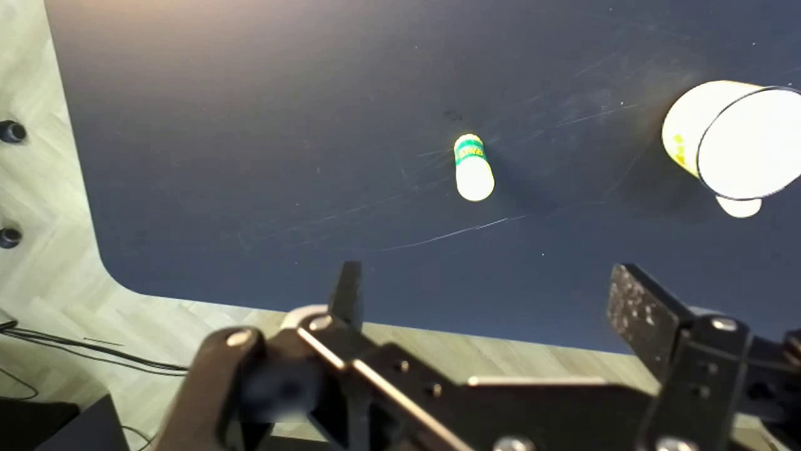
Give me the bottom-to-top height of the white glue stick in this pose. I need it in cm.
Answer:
roughly 11.7 centimetres
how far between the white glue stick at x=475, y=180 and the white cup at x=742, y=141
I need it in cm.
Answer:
roughly 22.0 centimetres
